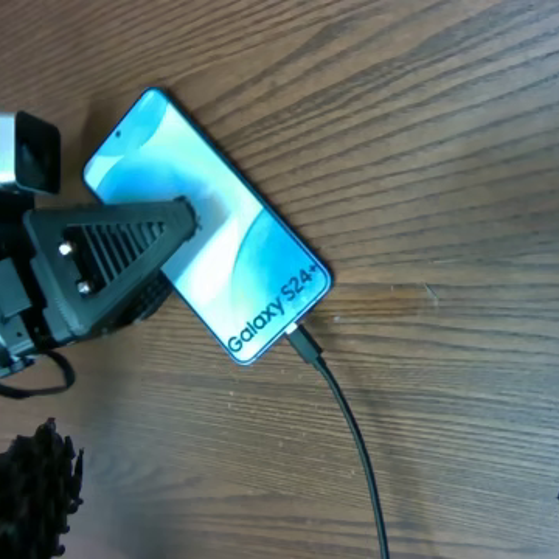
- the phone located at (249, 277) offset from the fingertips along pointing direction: 20 centimeters
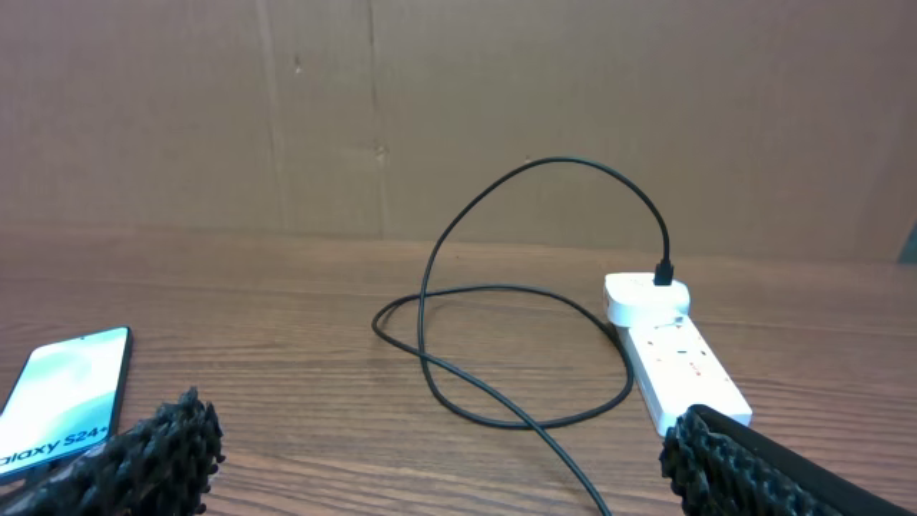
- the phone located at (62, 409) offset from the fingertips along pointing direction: 19 centimeters
